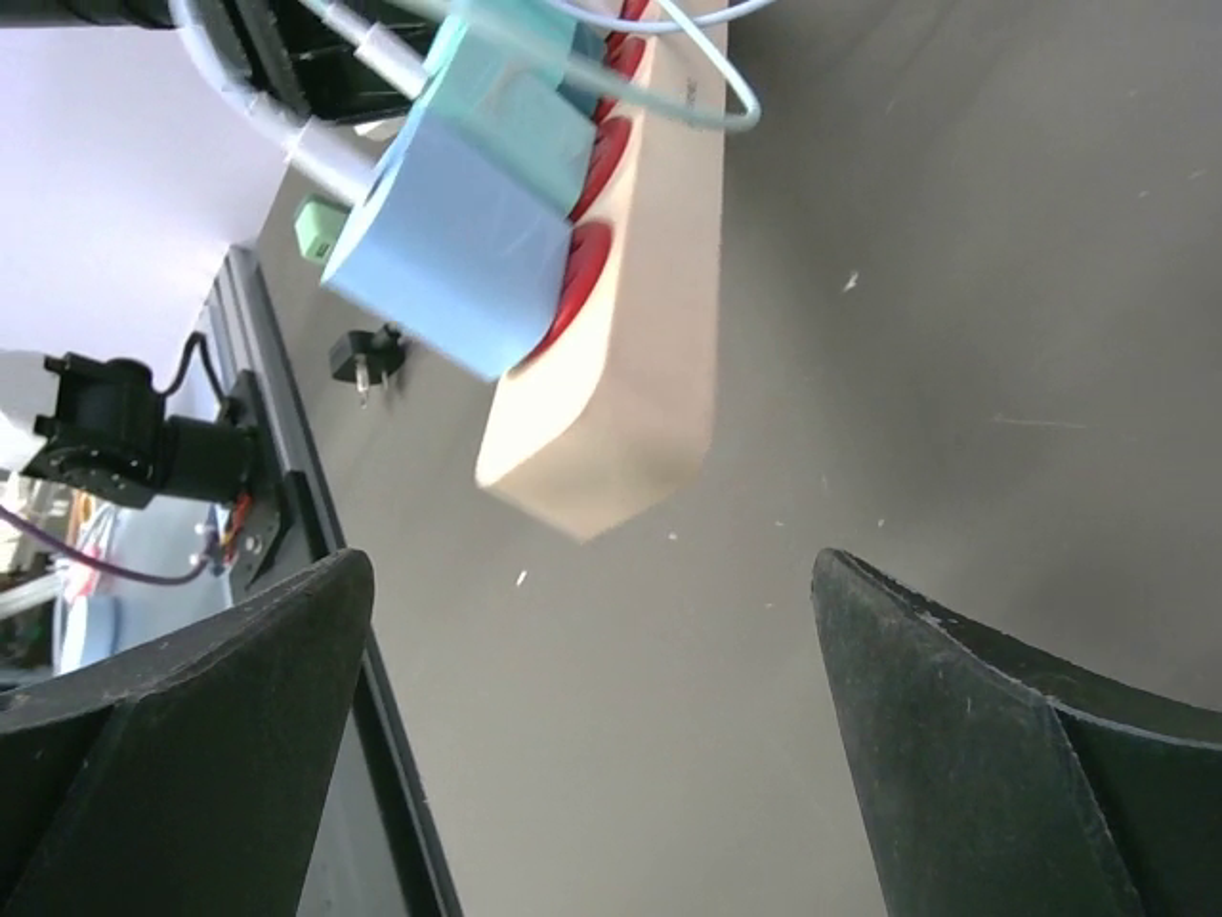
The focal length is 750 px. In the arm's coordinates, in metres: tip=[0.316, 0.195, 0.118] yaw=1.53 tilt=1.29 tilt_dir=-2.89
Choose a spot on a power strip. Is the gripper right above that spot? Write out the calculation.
Power strip: pixel (600, 425)
Spot straight below the gripper: (846, 606)
Gap right in the image ≈ 0.014 m, after correcting for the viewing angle (in raw pixels, the point is left of the landing spot)
Gap up in the image ≈ 0.024 m
Image right, in the arm's axes = (cos(yaw), sin(yaw)) = (cos(1.53), sin(1.53)) = (0.041, 0.999)
Image up, in the arm's axes = (-sin(yaw), cos(yaw)) = (-0.999, 0.041)
Move = gap right × image right + gap up × image up = 0.014 × (0.041, 0.999) + 0.024 × (-0.999, 0.041) = (-0.023, 0.015) m
Goal = tip + move = (0.316, 0.195) + (-0.023, 0.015) = (0.293, 0.210) m
Distance to move = √((-0.023)² + 0.015²) = 0.027 m
Lined up (within 0.02 m)? 0.027 ≥ 0.02, so no
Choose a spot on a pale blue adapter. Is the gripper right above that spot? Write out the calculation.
Pale blue adapter: pixel (451, 249)
Spot straight below the gripper: (846, 606)
Gap right in the image ≈ -0.007 m
Gap up in the image ≈ 0.061 m
Image right, in the arm's axes = (cos(yaw), sin(yaw)) = (cos(1.53), sin(1.53)) = (0.041, 0.999)
Image up, in the arm's axes = (-sin(yaw), cos(yaw)) = (-0.999, 0.041)
Move = gap right × image right + gap up × image up = -0.007 × (0.041, 0.999) + 0.061 × (-0.999, 0.041) = (-0.061, -0.004) m
Goal = tip + move = (0.316, 0.195) + (-0.061, -0.004) = (0.255, 0.191) m
Distance to move = √((-0.061)² + (-0.004)²) = 0.061 m
Lined up (within 0.02 m)? 0.061 ≥ 0.02, so no
